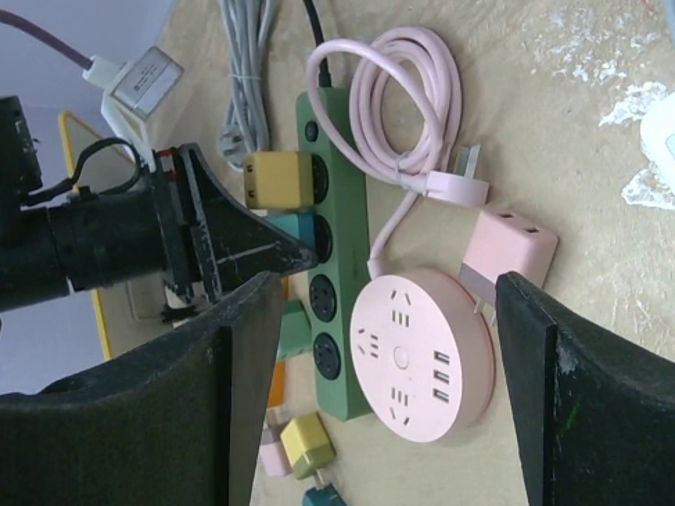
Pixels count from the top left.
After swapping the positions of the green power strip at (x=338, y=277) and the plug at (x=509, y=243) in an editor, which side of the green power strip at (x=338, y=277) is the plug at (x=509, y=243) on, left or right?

left

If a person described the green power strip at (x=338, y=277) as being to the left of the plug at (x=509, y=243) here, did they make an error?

no

